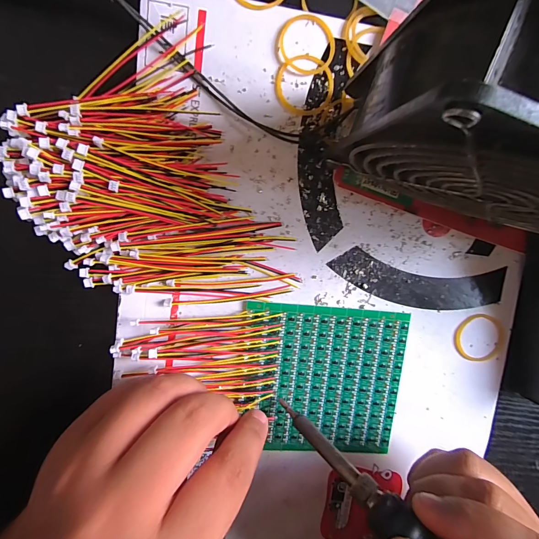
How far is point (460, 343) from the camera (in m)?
0.20
